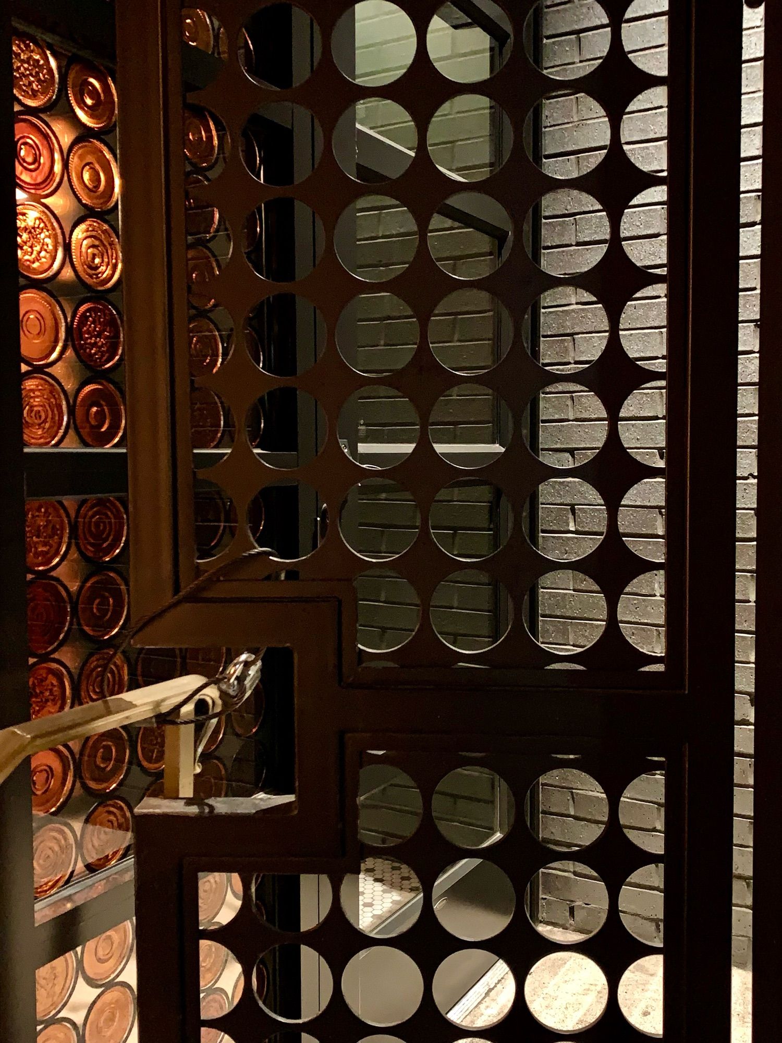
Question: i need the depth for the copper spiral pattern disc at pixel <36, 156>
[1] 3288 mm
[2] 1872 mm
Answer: [2]

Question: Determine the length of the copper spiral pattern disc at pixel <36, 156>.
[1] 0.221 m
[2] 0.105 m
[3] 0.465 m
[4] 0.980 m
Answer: [2]

